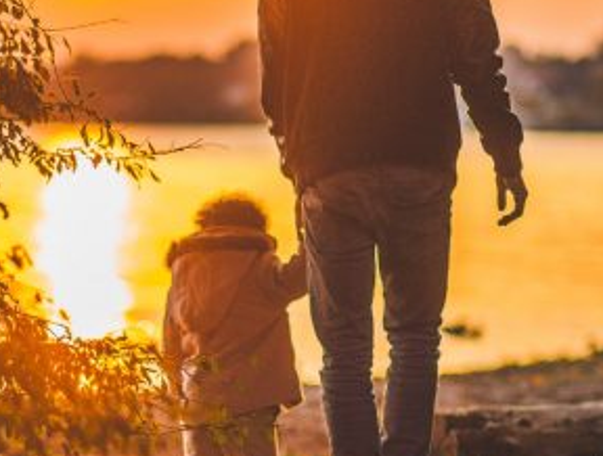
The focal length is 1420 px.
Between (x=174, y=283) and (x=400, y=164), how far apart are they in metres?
1.86

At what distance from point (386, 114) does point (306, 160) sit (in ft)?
1.29

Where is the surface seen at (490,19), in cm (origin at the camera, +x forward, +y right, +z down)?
(596, 77, -85)

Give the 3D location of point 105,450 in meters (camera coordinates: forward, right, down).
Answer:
(4.43, -0.62, 0.70)

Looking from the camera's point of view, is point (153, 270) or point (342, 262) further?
point (153, 270)

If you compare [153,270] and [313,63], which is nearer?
[313,63]

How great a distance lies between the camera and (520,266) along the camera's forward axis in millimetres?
40835

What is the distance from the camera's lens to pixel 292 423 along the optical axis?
42.2 ft

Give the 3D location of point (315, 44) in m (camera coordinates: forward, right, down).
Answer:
(6.01, 0.05, -0.76)

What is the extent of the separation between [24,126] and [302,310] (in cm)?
2272

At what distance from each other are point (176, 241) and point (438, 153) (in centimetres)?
191

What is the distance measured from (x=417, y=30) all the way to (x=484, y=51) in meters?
0.29

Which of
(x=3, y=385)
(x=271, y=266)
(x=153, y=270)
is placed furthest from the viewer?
(x=153, y=270)

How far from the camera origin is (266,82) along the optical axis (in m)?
6.23

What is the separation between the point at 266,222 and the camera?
7258 millimetres

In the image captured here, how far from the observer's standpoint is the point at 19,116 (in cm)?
484

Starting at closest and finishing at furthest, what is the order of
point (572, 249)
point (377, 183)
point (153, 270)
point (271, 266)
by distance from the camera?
point (377, 183)
point (271, 266)
point (153, 270)
point (572, 249)

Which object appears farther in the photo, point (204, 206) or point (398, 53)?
point (204, 206)

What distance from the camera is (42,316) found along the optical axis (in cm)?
469

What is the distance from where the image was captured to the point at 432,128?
234 inches

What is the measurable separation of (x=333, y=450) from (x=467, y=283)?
98.1 ft

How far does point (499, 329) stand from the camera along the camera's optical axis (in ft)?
87.8

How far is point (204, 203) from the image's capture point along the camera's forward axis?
7.37 m
